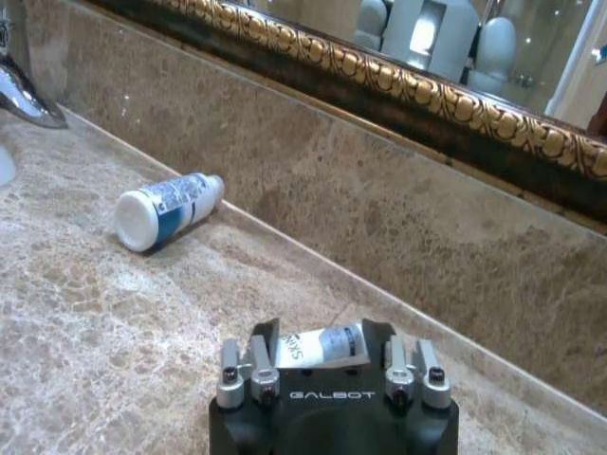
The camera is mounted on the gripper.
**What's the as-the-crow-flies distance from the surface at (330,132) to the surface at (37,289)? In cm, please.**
about 27.4cm

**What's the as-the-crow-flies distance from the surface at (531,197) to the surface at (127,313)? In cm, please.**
about 35.0cm

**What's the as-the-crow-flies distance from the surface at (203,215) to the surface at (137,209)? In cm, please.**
about 8.0cm

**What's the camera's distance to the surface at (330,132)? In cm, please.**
about 34.7cm

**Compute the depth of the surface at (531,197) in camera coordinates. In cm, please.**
about 29.0cm

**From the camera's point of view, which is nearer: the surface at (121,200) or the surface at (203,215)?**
the surface at (121,200)

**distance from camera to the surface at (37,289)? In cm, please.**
about 19.0cm

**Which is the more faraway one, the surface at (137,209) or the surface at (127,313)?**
the surface at (137,209)

